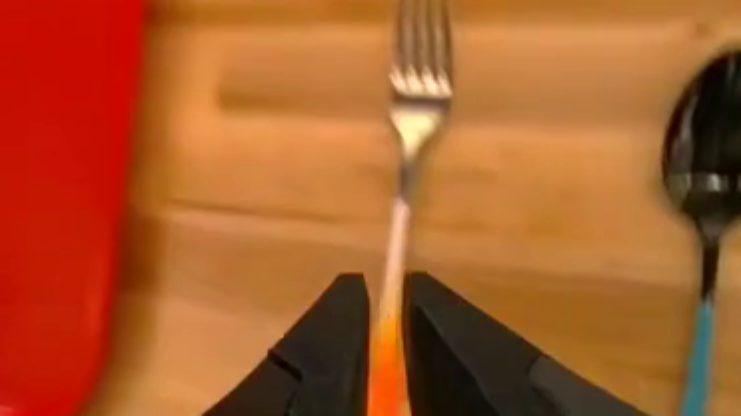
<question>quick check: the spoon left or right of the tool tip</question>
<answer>Right</answer>
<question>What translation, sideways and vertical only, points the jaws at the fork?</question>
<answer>32mm right / 19mm up</answer>
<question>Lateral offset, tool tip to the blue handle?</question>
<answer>131mm right</answer>
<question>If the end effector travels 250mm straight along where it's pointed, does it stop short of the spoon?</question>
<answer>No</answer>
